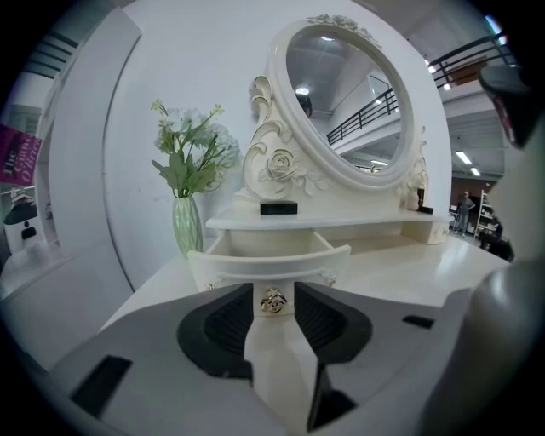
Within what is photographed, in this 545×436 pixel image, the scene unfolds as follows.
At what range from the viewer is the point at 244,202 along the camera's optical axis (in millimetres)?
292

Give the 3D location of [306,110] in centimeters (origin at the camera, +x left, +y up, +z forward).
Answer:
(-8.4, 27.7, 26.4)

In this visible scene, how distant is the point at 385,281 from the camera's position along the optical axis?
0.517ft

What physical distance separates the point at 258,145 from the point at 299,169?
107 mm

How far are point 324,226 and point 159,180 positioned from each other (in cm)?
43.9

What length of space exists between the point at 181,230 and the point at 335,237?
348 millimetres

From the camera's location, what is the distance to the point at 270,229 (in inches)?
6.78

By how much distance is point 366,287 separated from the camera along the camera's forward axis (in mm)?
155

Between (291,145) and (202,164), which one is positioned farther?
(291,145)

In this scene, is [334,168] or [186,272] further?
[334,168]

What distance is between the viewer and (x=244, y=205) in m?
0.292

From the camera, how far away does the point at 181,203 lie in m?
0.202

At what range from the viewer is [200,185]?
8.42 inches

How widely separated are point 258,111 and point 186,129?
0.190m

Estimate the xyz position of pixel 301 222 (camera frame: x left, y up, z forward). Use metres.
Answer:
(-0.039, -0.005, 0.174)

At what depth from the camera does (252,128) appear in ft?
0.861

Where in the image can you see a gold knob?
(273,301)

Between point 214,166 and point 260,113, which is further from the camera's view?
point 260,113
